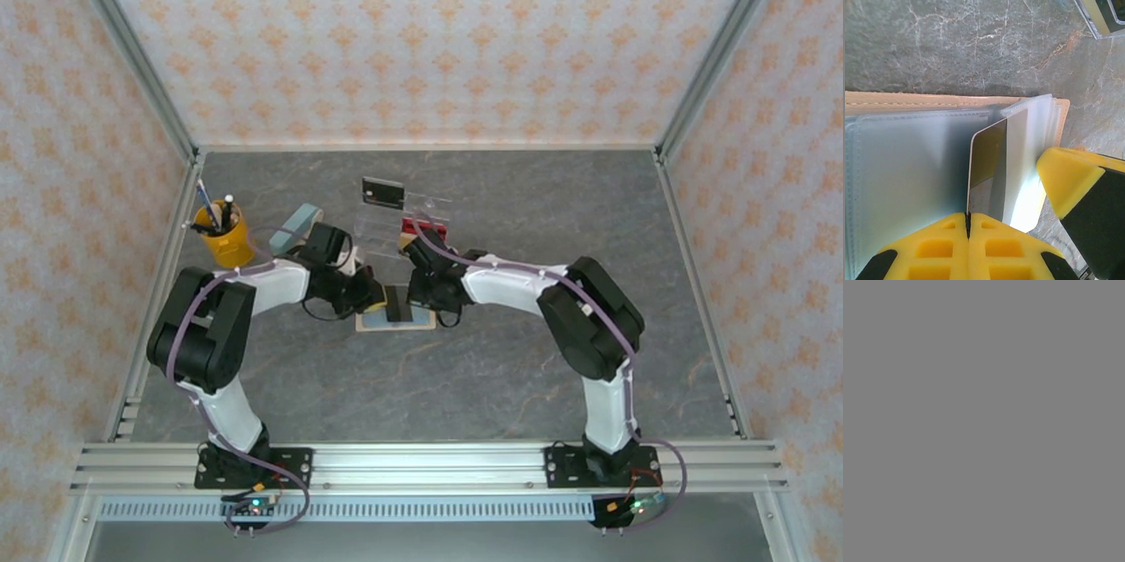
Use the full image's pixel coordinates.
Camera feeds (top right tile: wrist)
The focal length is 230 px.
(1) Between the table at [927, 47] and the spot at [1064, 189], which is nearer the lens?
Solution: table at [927, 47]
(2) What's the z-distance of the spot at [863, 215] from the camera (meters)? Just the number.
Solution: 0.078
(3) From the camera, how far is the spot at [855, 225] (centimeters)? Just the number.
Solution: 7.7
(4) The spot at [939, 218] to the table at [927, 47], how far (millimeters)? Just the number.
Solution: 75
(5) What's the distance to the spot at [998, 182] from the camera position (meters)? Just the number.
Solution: 0.124
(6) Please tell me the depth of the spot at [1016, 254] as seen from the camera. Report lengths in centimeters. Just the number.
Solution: 7.1
